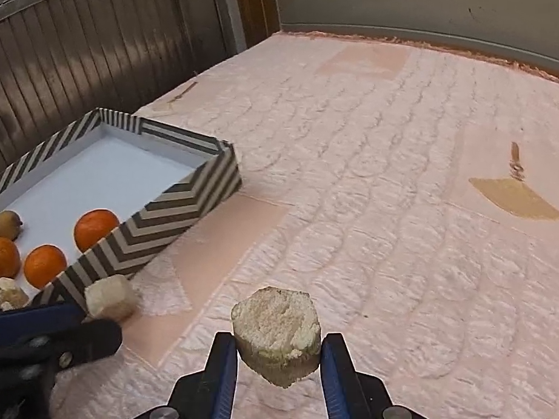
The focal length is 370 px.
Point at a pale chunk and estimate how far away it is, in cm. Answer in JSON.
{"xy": [276, 327], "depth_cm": 11.8}
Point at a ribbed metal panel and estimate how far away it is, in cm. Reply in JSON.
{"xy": [26, 75], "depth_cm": 39.6}
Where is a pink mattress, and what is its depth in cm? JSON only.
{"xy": [390, 160], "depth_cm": 27.1}
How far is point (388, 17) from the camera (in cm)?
59.2
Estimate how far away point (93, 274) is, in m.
0.198
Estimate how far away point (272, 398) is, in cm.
15.7
